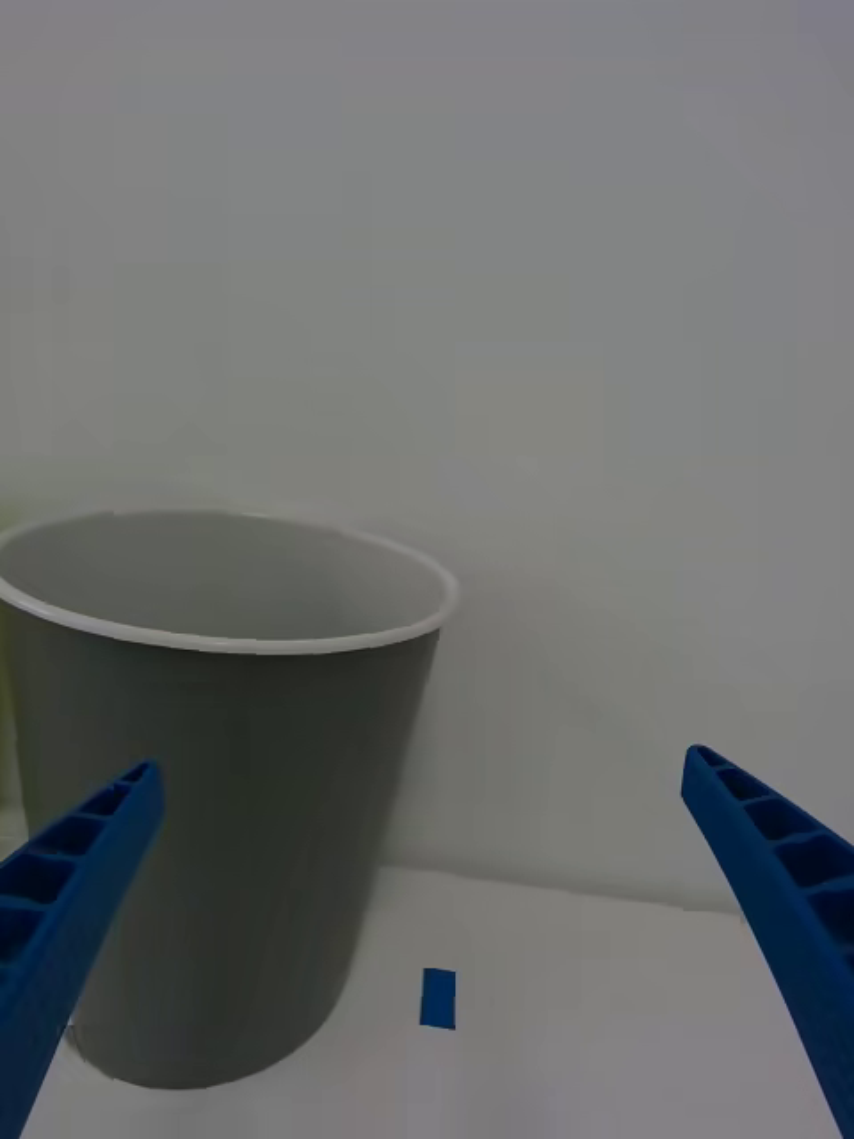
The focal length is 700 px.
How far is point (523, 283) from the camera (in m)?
0.38
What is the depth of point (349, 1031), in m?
0.36
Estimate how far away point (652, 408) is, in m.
0.40
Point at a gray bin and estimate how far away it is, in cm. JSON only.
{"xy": [280, 705], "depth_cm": 25.1}
